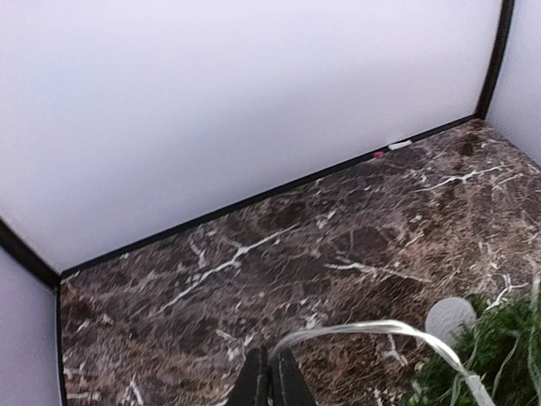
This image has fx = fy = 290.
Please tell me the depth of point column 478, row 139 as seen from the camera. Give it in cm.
58.6 cm
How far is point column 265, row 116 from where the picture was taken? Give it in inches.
18.1 in
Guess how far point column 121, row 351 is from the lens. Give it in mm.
359 mm
